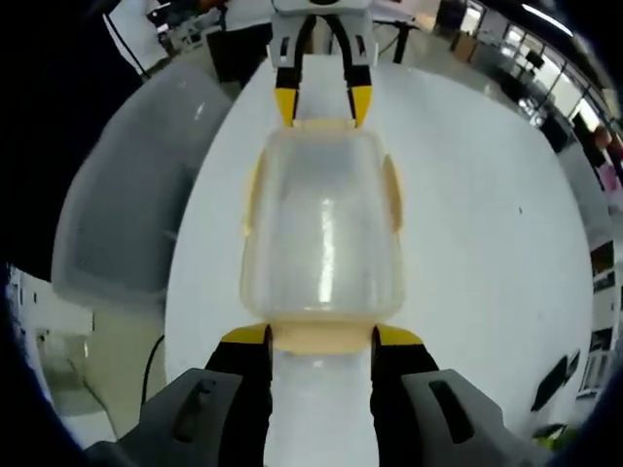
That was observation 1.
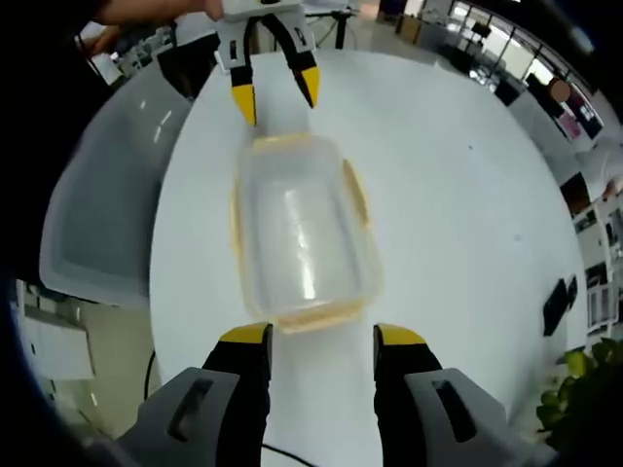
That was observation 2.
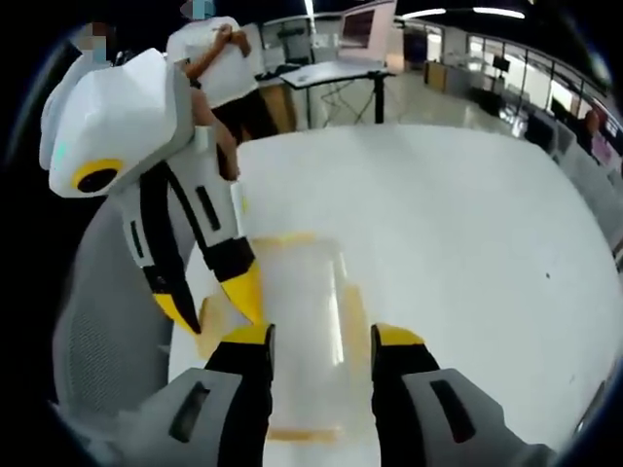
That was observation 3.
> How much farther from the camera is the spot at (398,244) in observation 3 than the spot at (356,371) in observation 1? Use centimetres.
7.1
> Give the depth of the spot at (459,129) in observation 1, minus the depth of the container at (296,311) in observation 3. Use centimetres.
9.8
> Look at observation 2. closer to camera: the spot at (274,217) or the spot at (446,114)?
spot at (274,217)
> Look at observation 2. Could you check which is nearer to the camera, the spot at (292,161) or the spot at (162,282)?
spot at (162,282)
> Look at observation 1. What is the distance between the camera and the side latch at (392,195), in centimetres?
13.5
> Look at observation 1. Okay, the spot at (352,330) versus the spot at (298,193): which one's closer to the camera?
spot at (352,330)
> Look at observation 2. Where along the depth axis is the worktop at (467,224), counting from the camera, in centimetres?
25.0
